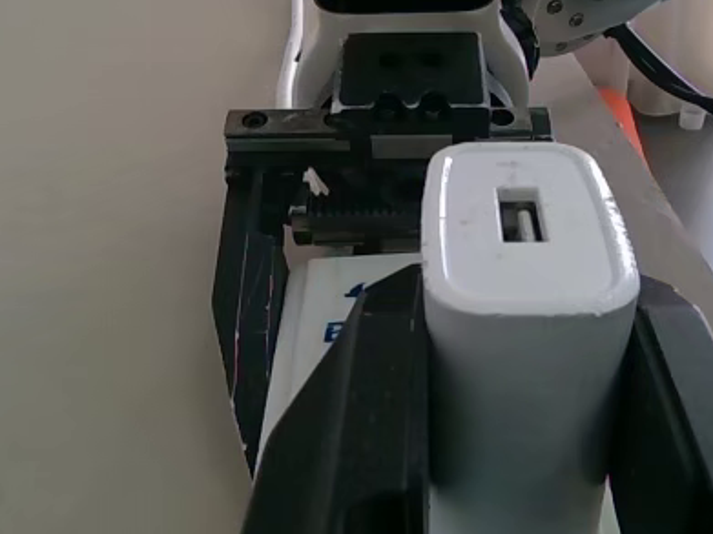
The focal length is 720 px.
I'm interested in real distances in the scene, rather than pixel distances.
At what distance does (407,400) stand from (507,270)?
0.018 metres

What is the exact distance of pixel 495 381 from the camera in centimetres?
7.5

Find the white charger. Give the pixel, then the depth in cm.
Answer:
(526, 378), 7.4 cm

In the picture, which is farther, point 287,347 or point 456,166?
point 287,347

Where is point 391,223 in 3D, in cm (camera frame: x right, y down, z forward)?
(0.8, -1.0, 16.3)

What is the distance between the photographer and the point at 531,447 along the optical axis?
79 mm

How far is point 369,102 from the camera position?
0.540 feet

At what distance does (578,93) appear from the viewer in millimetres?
292

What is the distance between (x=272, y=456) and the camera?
0.066 meters

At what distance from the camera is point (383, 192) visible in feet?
0.537

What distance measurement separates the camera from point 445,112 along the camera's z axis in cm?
16.2

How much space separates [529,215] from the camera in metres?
0.086

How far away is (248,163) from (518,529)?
103 mm

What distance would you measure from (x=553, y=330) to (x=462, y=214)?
0.019m

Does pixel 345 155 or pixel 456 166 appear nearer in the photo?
pixel 456 166

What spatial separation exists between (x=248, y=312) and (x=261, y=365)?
0.039 feet

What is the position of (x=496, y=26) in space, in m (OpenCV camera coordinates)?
(0.035, -0.061, 0.177)

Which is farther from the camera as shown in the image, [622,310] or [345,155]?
[345,155]
